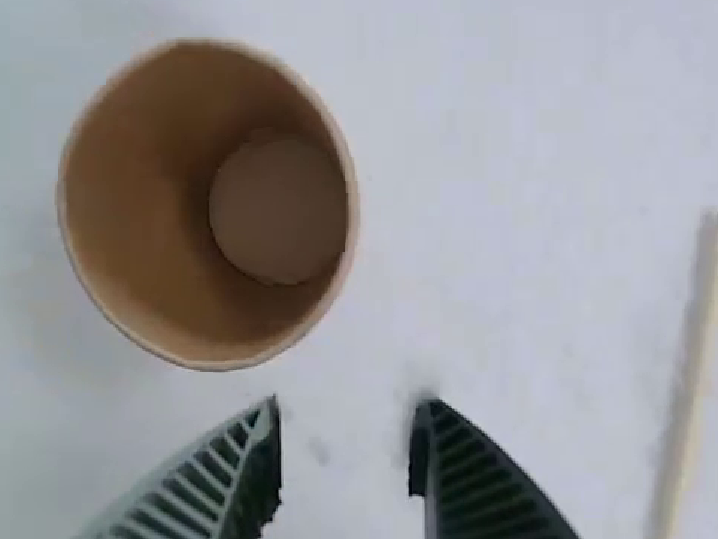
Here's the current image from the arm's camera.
Judging by eye, the spot at pixel (144, 224) is 0.19 m from the camera.
The camera sees the spot at pixel (24, 148) at a depth of 0.25 m.
Relative to the camera, the spot at pixel (482, 226) sits at a depth of 0.23 m.
Taking depth into account, the spot at pixel (44, 36) and the spot at pixel (382, 136) are 0.13 m apart.
The image puts the spot at pixel (369, 533) at a depth of 0.24 m.
